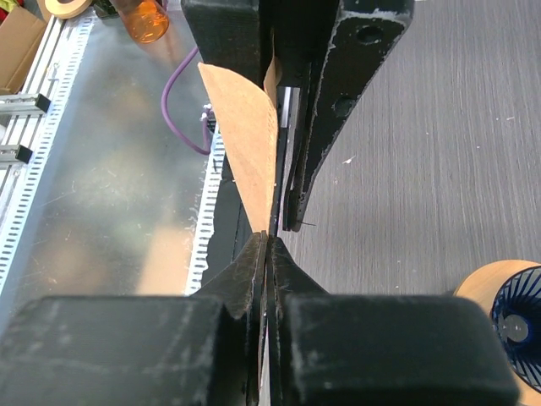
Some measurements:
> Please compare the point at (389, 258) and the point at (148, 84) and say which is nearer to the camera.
the point at (389, 258)
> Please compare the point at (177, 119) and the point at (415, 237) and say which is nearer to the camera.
the point at (415, 237)
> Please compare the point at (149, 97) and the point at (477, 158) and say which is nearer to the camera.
the point at (477, 158)
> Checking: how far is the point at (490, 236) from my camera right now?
44.0 cm
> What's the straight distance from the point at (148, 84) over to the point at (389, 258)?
54.2 cm
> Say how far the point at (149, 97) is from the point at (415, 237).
53.1 cm
